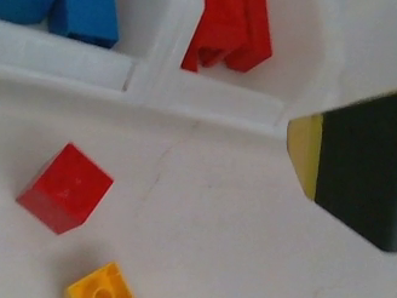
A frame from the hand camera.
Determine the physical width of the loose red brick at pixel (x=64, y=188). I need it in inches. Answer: Approximately 1.3 inches
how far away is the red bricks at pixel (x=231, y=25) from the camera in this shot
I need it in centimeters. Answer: Approximately 33.3 centimeters
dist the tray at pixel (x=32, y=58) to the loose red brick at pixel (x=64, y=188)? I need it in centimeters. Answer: Approximately 7.0 centimeters
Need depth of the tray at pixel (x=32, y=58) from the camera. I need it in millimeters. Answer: Approximately 246 millimeters
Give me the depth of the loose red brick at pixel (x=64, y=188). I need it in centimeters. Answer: Approximately 24.1 centimeters
